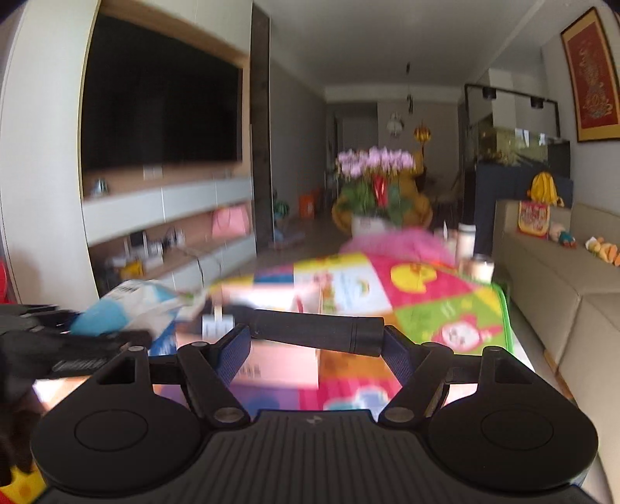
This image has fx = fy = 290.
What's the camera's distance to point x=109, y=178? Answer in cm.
123.2 cm
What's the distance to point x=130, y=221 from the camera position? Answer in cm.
129.5 cm
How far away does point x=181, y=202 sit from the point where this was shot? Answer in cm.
165.9 cm
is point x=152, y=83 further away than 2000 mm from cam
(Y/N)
N
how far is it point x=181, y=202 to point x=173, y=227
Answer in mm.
390 mm
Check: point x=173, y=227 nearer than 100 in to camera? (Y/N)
Y
